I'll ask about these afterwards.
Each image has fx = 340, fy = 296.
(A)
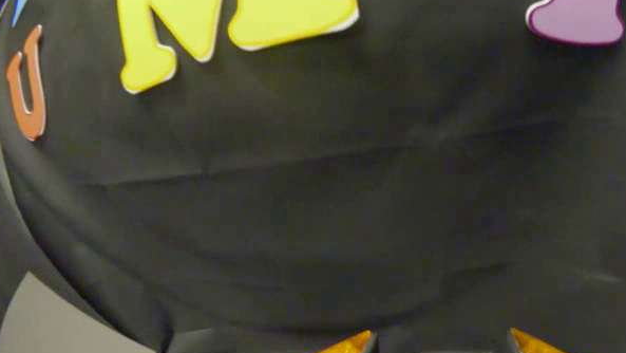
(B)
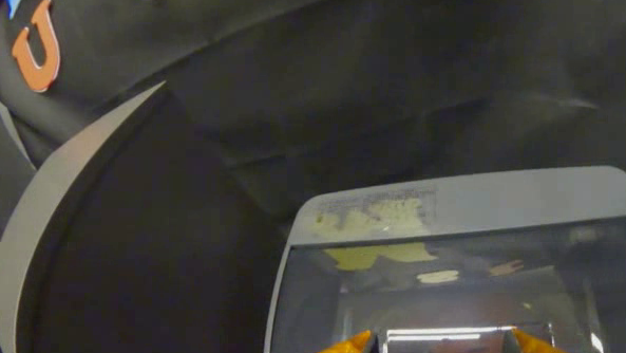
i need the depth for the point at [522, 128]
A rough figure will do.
57 cm
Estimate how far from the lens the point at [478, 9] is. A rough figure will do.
45 cm
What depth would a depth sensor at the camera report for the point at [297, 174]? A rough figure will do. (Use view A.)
48 cm
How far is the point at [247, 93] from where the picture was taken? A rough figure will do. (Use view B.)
66 cm
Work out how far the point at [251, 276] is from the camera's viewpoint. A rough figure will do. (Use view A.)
61 cm
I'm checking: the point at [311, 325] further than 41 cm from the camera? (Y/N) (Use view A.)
Y
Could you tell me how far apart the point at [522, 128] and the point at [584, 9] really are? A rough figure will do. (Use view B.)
31 cm
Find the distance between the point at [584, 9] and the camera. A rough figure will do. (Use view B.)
36 cm
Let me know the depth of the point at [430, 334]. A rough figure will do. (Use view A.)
55 cm
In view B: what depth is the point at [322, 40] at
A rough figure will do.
56 cm
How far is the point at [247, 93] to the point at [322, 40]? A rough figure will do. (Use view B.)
19 cm
